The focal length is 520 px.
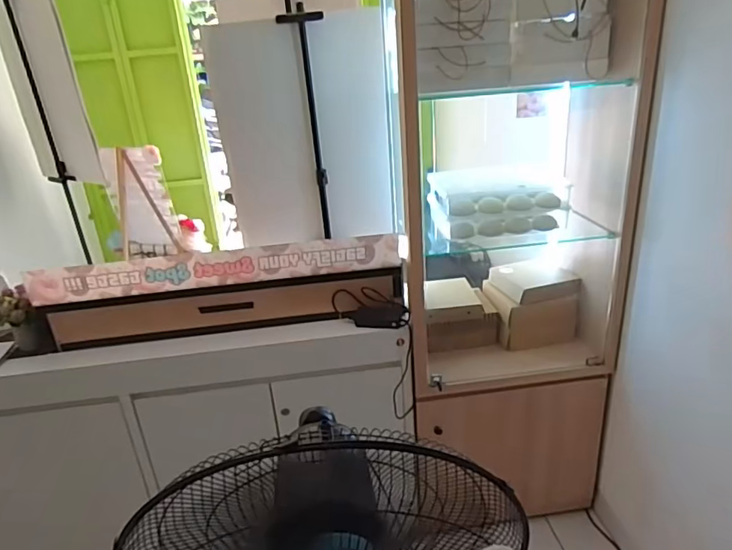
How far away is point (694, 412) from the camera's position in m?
1.286

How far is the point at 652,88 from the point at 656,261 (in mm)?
424

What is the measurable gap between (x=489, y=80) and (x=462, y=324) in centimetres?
70.7

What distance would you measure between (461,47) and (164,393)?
1.185 m

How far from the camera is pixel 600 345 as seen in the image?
1.546 meters

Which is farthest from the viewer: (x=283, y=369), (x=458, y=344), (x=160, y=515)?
(x=458, y=344)

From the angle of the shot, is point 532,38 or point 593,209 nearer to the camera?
point 532,38

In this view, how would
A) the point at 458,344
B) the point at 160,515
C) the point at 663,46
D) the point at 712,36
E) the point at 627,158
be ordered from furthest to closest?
the point at 458,344 > the point at 627,158 > the point at 663,46 > the point at 712,36 > the point at 160,515

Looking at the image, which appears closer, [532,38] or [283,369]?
[532,38]

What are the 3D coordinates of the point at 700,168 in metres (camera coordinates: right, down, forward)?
(0.752, -0.240, 1.165)

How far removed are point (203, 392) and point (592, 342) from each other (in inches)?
46.09

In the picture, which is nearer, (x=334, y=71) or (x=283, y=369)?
(x=283, y=369)

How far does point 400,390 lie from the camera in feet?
4.874

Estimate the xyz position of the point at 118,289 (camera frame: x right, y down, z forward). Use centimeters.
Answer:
(-67.2, 4.0, 140.6)

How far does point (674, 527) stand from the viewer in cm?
137.4

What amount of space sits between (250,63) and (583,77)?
113.6cm

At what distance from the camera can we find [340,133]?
1.815 m

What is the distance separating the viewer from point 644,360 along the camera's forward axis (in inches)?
55.83

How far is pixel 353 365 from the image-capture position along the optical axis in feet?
4.899

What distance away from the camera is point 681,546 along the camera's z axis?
1.342 metres

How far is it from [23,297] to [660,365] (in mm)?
1700

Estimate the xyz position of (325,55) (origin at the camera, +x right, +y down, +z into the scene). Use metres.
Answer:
(-0.133, -0.715, 1.690)

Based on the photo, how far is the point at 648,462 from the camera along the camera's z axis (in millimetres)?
1484
